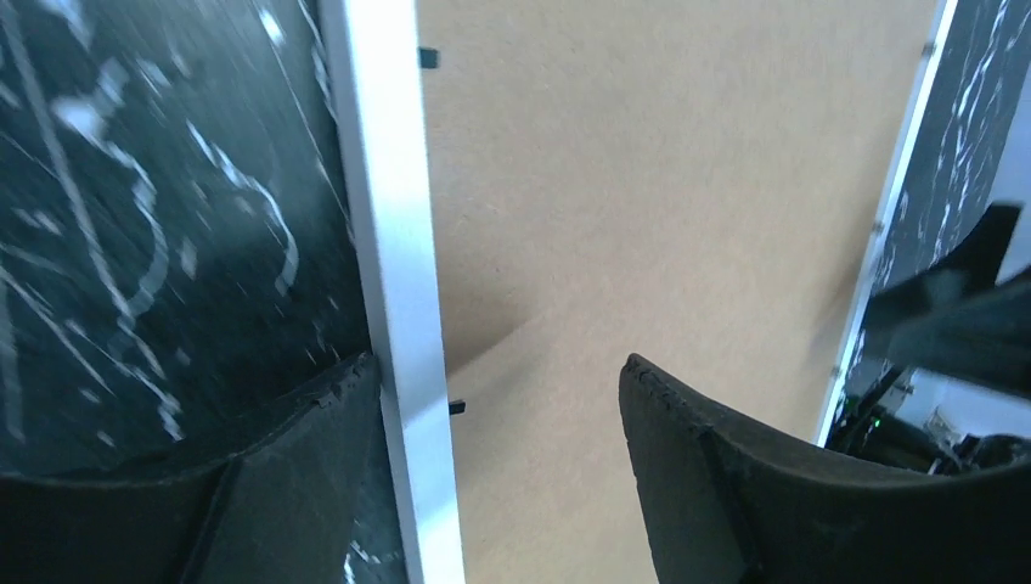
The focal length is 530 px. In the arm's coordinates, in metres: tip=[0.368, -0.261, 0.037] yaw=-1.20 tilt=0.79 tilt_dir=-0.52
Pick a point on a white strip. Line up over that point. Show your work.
White strip: at (868, 264)
Going straight down, the gripper lands at: (464, 337)
Error right in the image ≈ 0.339 m
Error up in the image ≈ -0.049 m, ignoring height (the point only appears above the landing spot because of the viewpoint)
Image right, in the arm's axes = (cos(yaw), sin(yaw)) = (cos(-1.20), sin(-1.20)) = (0.362, -0.932)
Image up, in the arm's axes = (-sin(yaw), cos(yaw)) = (0.932, 0.362)
Move = error right × image right + error up × image up = 0.339 × (0.362, -0.932) + (-0.049) × (0.932, 0.362) = (0.077, -0.334) m
New position = tip + move = (0.368, -0.261) + (0.077, -0.334) = (0.445, -0.595) m
Length of the move = √(0.077² + (-0.334)²) = 0.343 m
Lined up already (within 0.02 m)? 0.343 ≥ 0.02, so no
